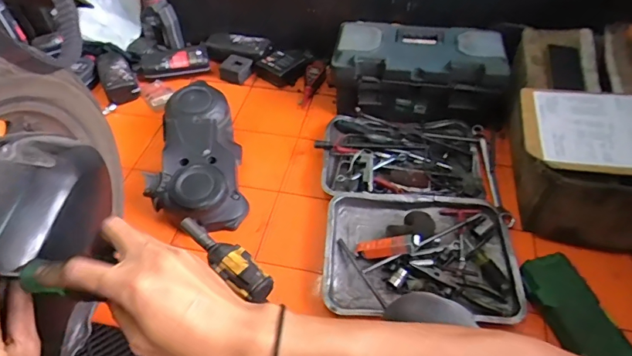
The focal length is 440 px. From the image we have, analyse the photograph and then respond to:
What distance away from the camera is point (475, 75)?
1.04 m

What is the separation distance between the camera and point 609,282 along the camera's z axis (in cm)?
82.6

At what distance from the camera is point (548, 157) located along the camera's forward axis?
34.88 inches

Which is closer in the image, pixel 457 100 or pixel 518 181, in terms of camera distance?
pixel 518 181

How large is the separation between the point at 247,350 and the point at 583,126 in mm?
878

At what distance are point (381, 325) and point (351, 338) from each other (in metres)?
0.03

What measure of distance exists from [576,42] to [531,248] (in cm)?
51.6

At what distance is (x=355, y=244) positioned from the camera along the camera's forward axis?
94.6 cm

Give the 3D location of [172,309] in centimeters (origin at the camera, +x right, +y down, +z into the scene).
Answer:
(-9.9, 9.1, 30.5)

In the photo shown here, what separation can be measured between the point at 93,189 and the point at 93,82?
0.98 m

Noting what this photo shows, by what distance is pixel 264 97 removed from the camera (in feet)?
4.37

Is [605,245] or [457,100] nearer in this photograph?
[605,245]

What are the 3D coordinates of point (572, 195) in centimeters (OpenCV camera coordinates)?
(48.5, 3.3, 83.6)

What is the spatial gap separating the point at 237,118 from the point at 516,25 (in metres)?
0.81

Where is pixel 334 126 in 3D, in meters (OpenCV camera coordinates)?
(0.049, -0.138, 1.187)

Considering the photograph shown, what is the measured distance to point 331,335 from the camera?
13.14 inches

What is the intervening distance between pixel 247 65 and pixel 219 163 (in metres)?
0.43

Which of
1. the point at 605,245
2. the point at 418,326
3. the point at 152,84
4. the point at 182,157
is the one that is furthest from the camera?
the point at 152,84

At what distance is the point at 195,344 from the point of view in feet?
1.01

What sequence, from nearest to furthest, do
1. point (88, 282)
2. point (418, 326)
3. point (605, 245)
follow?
1. point (88, 282)
2. point (418, 326)
3. point (605, 245)

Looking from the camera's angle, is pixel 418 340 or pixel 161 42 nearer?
pixel 418 340

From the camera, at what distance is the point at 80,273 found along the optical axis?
0.975ft

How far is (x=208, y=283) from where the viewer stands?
1.092 ft
